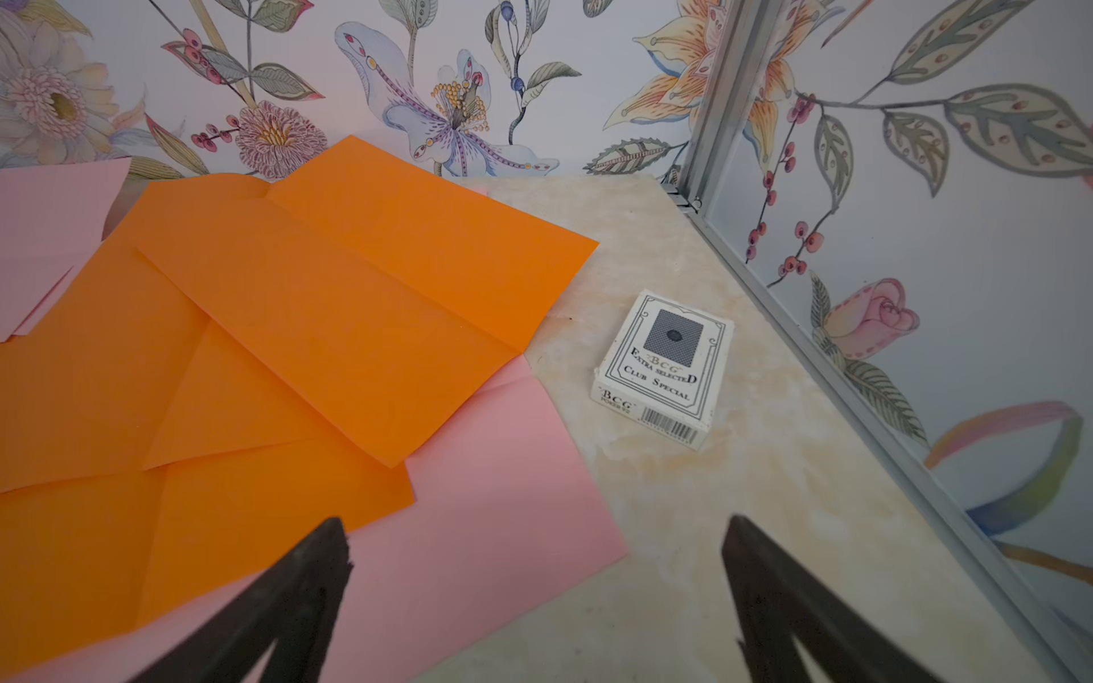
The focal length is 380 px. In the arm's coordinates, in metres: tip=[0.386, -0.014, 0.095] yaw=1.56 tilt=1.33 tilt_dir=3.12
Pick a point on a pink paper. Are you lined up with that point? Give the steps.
Pink paper: at (506, 532)
Going straight down, the gripper lands at: (526, 640)
Error right in the image ≈ -0.010 m
Error up in the image ≈ 0.037 m
Image right, in the arm's axes = (cos(yaw), sin(yaw)) = (cos(1.56), sin(1.56)) = (0.011, 1.000)
Image up, in the arm's axes = (-sin(yaw), cos(yaw)) = (-1.000, 0.011)
Move = error right × image right + error up × image up = -0.010 × (0.011, 1.000) + 0.037 × (-1.000, 0.011) = (-0.037, -0.010) m
Goal = tip + move = (0.386, -0.014) + (-0.037, -0.010) = (0.349, -0.024) m
Length of the move = √((-0.037)² + (-0.010)²) = 0.038 m
Lined up (within 0.02 m)? 0.038 ≥ 0.02, so no
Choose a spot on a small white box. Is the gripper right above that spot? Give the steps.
Small white box: at (658, 373)
Going straight down, the gripper lands at: (526, 640)
Error right in the image ≈ 0.074 m
Error up in the image ≈ 0.116 m
Image right, in the arm's axes = (cos(yaw), sin(yaw)) = (cos(1.56), sin(1.56)) = (0.011, 1.000)
Image up, in the arm's axes = (-sin(yaw), cos(yaw)) = (-1.000, 0.011)
Move = error right × image right + error up × image up = 0.074 × (0.011, 1.000) + 0.116 × (-1.000, 0.011) = (-0.115, 0.075) m
Goal = tip + move = (0.386, -0.014) + (-0.115, 0.075) = (0.271, 0.061) m
Length of the move = √((-0.115)² + 0.075²) = 0.137 m
Lined up (within 0.02 m)? 0.137 ≥ 0.02, so no
